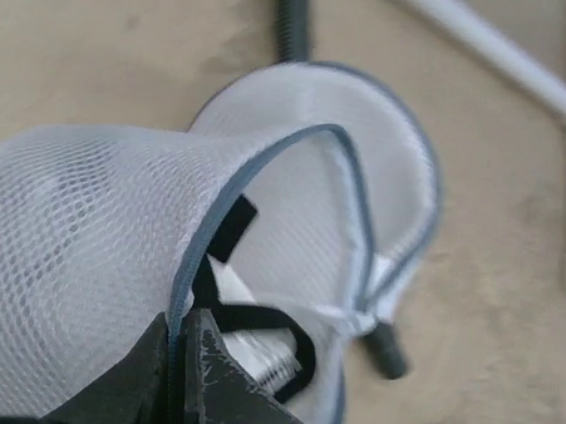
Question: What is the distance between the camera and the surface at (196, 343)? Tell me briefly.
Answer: Close to 4.5 inches.

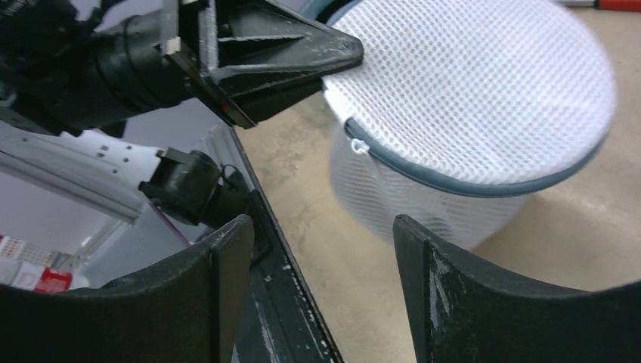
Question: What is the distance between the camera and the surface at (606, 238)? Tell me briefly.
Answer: Close to 9.9 inches.

